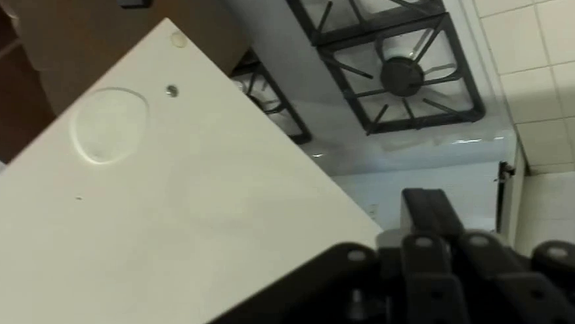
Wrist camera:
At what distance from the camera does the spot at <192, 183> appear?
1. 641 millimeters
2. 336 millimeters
2
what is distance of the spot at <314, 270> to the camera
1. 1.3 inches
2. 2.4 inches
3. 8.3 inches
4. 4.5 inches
4
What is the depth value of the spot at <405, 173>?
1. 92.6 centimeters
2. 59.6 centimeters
1
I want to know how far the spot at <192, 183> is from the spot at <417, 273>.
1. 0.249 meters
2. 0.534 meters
1
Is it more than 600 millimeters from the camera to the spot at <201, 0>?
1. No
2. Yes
2
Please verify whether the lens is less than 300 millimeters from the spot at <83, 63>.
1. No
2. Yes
1
